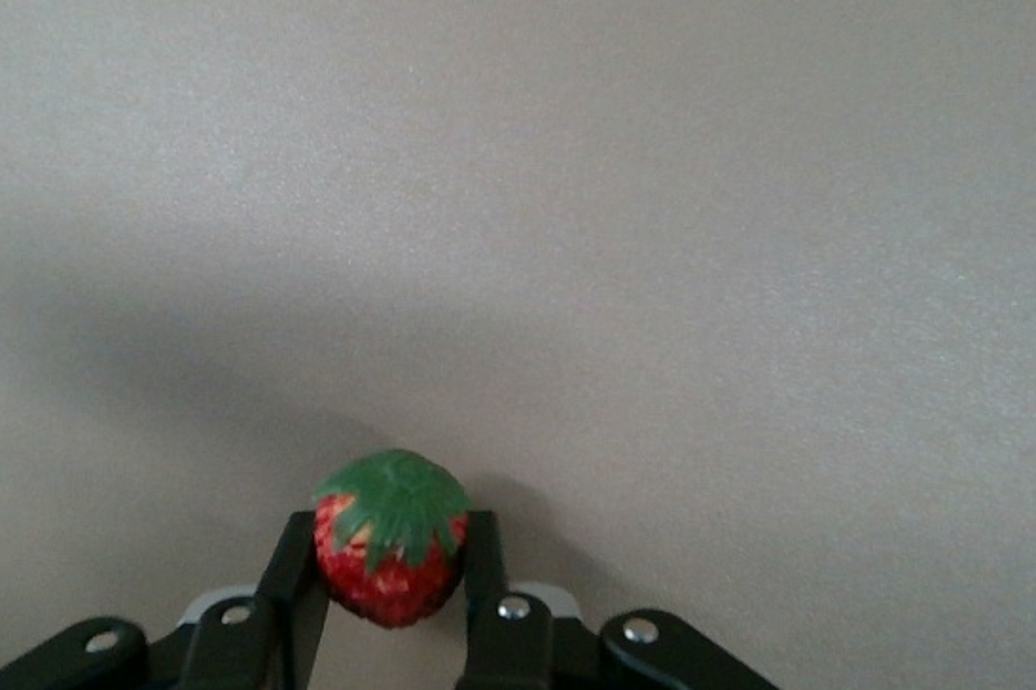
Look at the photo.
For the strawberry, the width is 2.8 cm.
